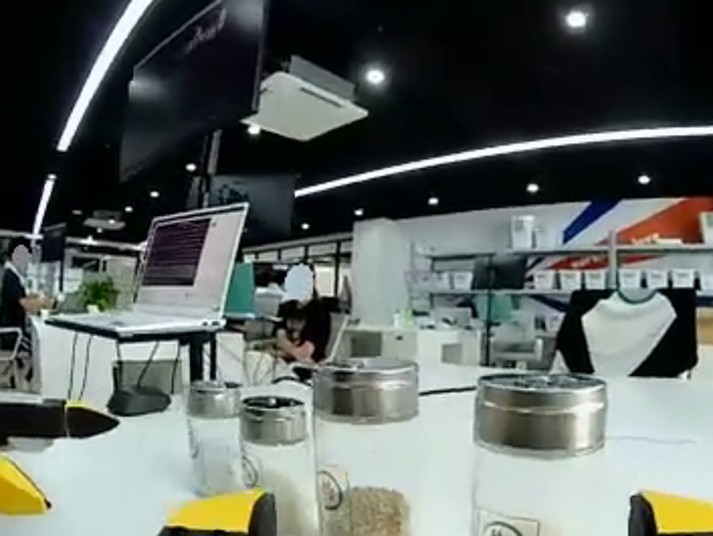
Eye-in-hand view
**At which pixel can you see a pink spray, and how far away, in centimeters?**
no pink spray in view

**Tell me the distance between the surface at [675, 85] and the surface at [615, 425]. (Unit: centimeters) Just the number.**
366

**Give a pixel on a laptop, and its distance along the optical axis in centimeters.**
[184, 268], 89 centimetres

